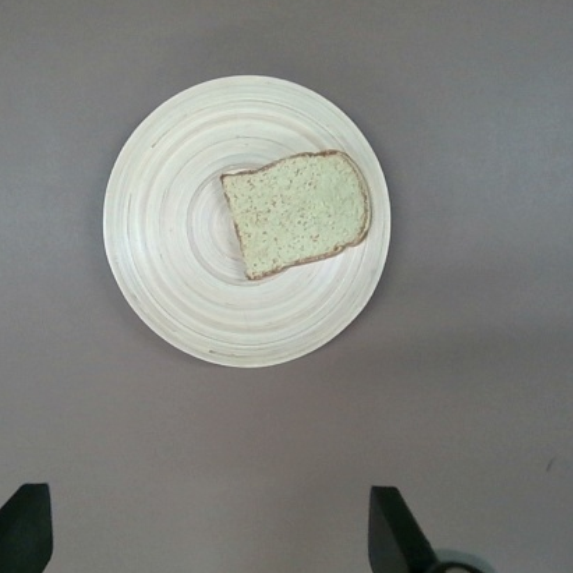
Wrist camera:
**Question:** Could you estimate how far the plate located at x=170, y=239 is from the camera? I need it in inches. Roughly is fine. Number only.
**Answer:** 23

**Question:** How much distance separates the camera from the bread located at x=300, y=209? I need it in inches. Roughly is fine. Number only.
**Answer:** 22

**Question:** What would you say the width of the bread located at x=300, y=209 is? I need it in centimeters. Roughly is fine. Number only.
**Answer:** 14

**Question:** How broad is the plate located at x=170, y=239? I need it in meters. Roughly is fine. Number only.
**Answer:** 0.30

